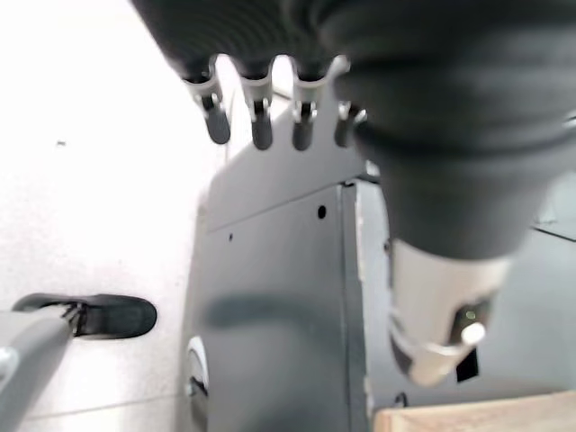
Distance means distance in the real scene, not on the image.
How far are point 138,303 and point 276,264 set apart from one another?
33.6 cm

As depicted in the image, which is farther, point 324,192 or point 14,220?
point 14,220

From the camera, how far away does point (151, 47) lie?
0.622 meters

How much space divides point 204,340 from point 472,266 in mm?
418

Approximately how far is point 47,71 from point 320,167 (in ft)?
1.966

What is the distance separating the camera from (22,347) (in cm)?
25.4

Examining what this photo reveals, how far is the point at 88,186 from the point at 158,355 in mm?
325

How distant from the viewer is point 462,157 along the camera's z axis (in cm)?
5.3

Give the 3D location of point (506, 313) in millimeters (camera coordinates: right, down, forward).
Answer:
(205, 79, 275)

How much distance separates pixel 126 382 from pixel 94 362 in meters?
0.061

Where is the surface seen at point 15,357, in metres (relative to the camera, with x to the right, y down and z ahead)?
(-0.242, 0.109, 0.241)

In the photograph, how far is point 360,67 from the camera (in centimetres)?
5.6

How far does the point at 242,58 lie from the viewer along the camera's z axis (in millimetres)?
81

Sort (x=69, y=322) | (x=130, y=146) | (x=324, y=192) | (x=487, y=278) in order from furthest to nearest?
(x=130, y=146)
(x=69, y=322)
(x=324, y=192)
(x=487, y=278)

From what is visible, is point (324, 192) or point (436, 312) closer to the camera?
point (436, 312)

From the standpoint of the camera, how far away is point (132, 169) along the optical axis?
548 mm

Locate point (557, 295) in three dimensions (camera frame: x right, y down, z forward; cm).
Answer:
(33.7, 8.2, 36.1)

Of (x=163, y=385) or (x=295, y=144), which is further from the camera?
(x=163, y=385)

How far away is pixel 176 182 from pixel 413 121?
0.599 meters

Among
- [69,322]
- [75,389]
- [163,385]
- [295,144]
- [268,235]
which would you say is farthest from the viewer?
[163,385]

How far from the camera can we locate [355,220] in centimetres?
18.8

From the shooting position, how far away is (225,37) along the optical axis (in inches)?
2.88

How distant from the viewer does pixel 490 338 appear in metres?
0.249
